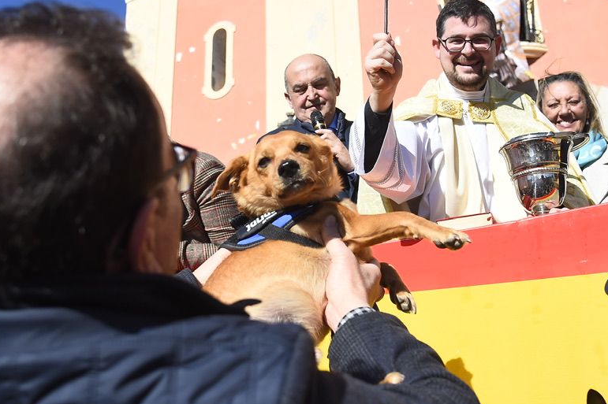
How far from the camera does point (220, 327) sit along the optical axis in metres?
0.82

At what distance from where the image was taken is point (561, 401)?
209 cm

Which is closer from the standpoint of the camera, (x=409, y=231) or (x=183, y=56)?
(x=409, y=231)

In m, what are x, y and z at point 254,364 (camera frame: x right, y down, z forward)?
(-0.07, 0.21, 0.79)

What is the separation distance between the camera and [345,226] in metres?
2.68

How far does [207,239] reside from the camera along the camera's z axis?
3141 mm

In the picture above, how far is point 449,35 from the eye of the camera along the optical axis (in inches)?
132

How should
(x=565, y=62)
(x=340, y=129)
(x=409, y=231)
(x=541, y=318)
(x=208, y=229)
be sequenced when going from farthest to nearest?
(x=565, y=62) > (x=340, y=129) > (x=208, y=229) > (x=409, y=231) > (x=541, y=318)

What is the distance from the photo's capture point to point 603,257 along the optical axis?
2.19 metres

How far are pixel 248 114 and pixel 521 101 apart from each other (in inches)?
304

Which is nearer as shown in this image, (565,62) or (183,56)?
(565,62)

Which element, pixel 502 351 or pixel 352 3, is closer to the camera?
pixel 502 351

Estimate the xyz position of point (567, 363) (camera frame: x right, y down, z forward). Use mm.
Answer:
(881, 539, 2103)

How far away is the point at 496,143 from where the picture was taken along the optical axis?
353cm

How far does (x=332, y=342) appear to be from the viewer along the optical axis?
1.30 m

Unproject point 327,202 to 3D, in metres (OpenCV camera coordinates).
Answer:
(0.11, 0.00, 2.82)

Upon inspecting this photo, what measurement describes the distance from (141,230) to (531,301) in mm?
1762

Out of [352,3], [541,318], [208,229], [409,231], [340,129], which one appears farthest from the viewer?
[352,3]

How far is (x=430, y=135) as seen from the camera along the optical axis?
3493 mm

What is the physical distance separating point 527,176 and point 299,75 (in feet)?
5.54

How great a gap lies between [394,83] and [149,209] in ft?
6.44

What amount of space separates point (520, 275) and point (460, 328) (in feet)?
0.99

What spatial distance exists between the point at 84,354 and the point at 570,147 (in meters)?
2.95
